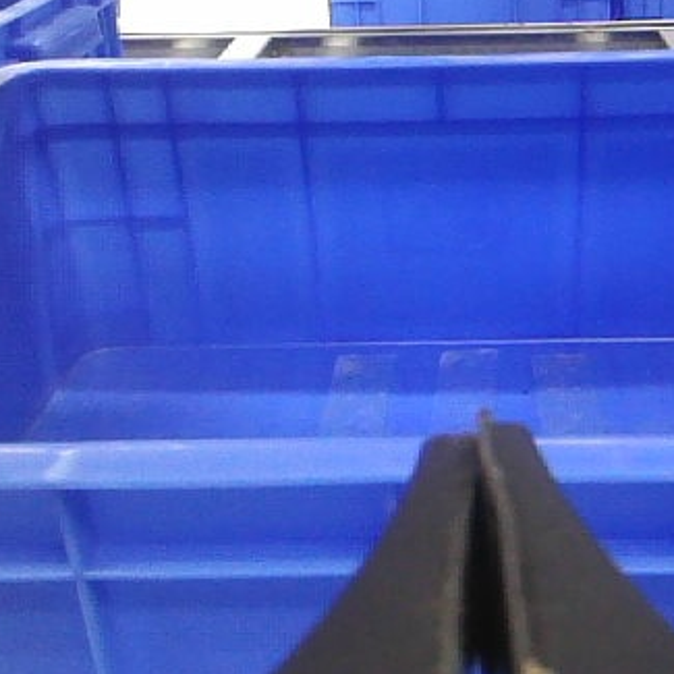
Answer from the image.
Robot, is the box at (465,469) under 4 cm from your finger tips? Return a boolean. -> true
